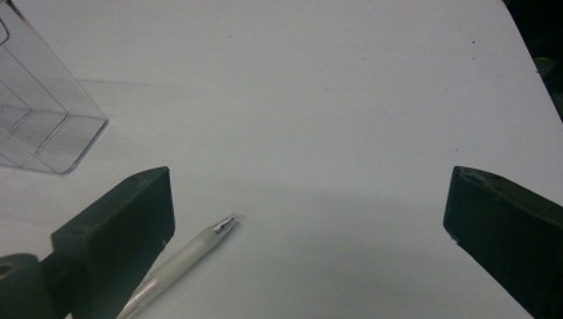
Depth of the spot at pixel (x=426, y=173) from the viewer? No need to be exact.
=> Around 0.18 m.
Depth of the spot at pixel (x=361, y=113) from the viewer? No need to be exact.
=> Around 0.22 m.
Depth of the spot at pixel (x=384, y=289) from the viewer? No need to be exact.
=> Around 0.15 m.
